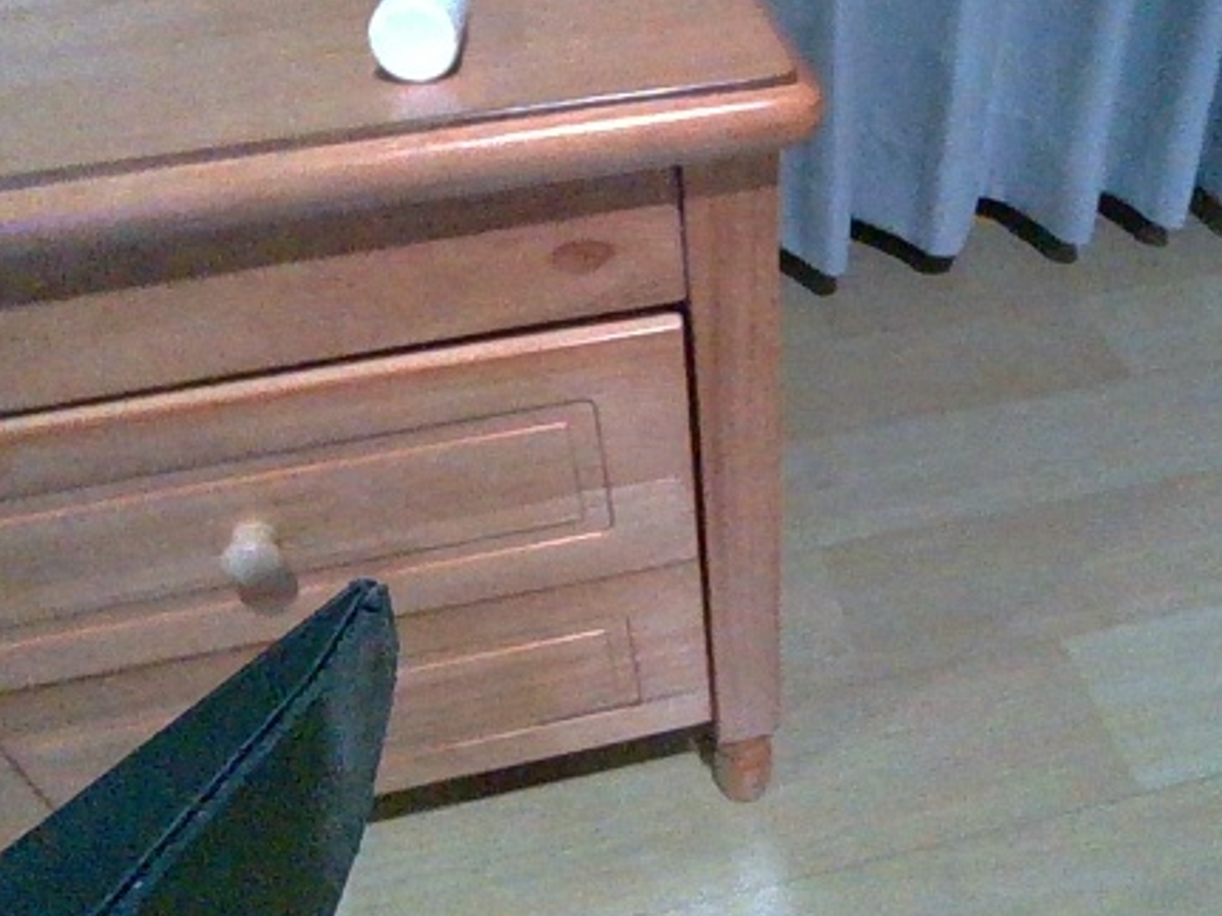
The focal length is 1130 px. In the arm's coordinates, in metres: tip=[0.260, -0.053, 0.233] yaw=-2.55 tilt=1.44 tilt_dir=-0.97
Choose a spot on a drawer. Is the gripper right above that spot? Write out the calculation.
Drawer: pixel (245, 500)
Spot straight below the gripper: below the picture
Error right in the picture ≈ -0.230 m
Error up in the picture ≈ 0.263 m
Picture right, in the arm's axes = (cos(yaw), sin(yaw)) = (cos(-2.55), sin(-2.55)) = (-0.830, -0.558)
Picture up, in the arm's axes = (-sin(yaw), cos(yaw)) = (0.558, -0.830)
Move = error right · picture right + error up · picture up = -0.230 · (-0.830, -0.558) + 0.263 · (0.558, -0.830) = (0.338, -0.090) m
Target = tip + move = (0.260, -0.053) + (0.338, -0.090) = (0.598, -0.143) m
Length of the move = √(0.338² + (-0.090)²) = 0.350 m
Lined up (within 0.02 m)? 0.350 ≥ 0.02, so no
